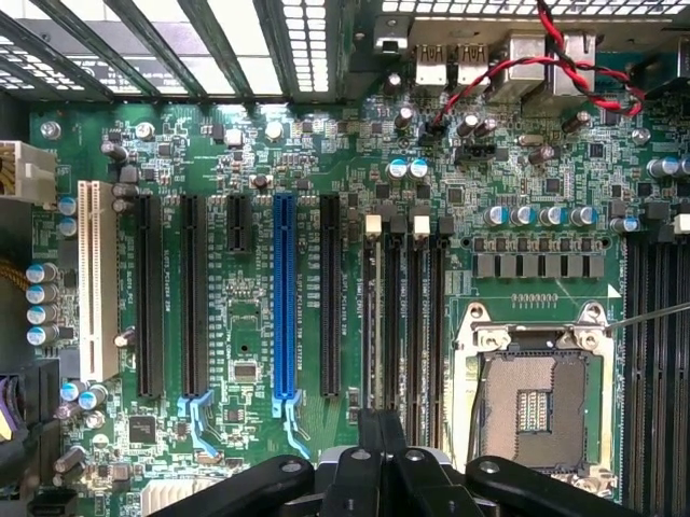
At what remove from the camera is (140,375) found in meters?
0.187

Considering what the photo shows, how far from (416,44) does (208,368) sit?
0.557ft

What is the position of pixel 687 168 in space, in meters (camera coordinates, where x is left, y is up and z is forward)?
(-0.155, 0.043, 0.190)

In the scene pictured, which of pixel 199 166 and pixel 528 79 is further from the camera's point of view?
pixel 199 166

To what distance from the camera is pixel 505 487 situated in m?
0.091

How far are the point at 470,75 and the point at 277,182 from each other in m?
0.096

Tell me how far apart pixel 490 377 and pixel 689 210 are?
11.9 cm

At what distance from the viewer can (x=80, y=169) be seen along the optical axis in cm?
19.1

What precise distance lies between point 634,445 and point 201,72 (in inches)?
10.09

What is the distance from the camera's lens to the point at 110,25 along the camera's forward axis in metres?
0.131

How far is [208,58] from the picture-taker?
0.505ft

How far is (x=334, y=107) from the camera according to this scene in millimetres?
194

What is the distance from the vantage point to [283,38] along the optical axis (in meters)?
0.135

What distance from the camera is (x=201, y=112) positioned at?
193 millimetres

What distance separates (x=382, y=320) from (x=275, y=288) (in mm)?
51

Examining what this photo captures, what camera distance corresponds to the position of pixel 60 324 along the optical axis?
0.191m

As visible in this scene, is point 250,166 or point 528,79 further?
point 250,166

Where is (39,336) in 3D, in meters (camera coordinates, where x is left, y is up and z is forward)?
(0.134, -0.032, 0.184)

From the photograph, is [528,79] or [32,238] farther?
[32,238]

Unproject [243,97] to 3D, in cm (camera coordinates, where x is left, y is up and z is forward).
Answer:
(4.5, 7.4, 18.9)

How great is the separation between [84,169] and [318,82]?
113mm
